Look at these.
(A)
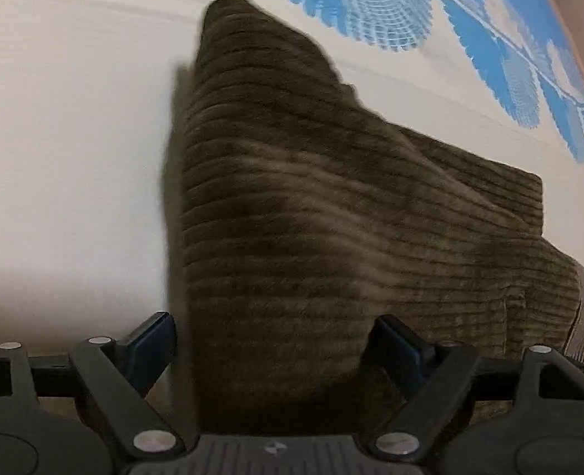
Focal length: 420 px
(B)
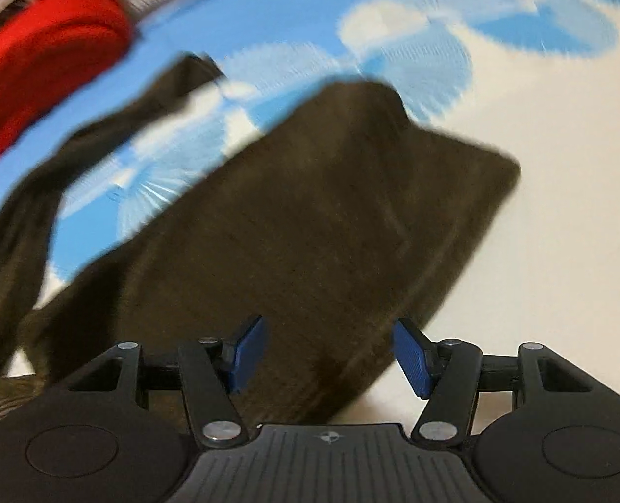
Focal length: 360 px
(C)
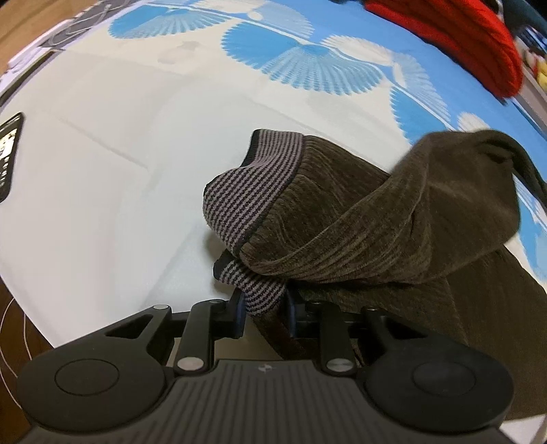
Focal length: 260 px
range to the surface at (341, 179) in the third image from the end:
15 cm
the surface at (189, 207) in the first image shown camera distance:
13 cm
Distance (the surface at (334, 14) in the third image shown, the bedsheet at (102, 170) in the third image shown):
61 cm
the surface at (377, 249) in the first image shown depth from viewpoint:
16 cm
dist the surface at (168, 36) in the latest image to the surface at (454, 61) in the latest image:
78 cm
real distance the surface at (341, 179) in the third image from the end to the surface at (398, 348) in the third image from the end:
6 cm
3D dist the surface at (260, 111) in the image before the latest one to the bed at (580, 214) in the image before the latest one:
33 cm
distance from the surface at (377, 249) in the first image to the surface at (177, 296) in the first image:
8 cm
